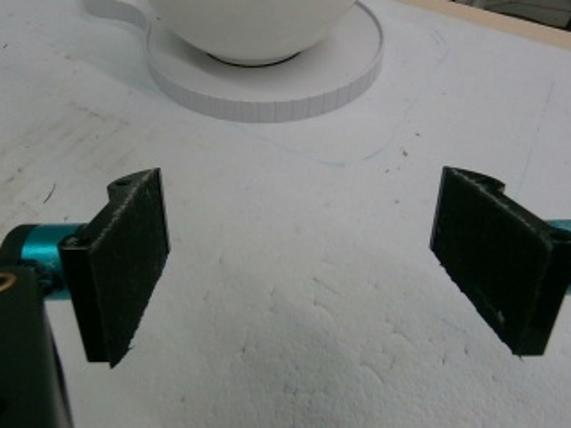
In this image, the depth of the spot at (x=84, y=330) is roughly 74 mm.
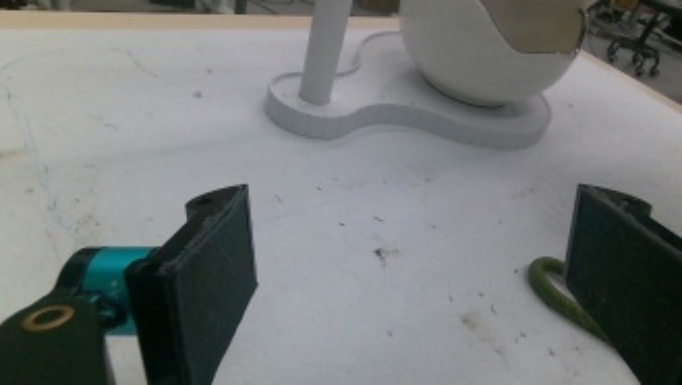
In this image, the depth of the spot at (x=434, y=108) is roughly 318 mm.
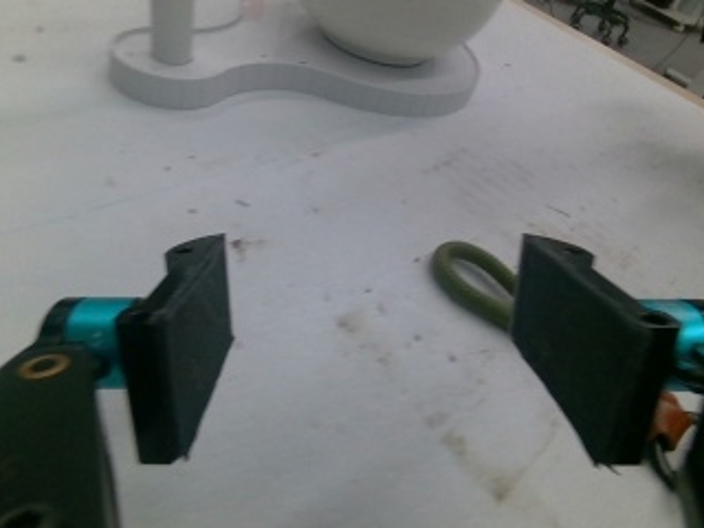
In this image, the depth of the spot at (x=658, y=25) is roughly 3585 mm.
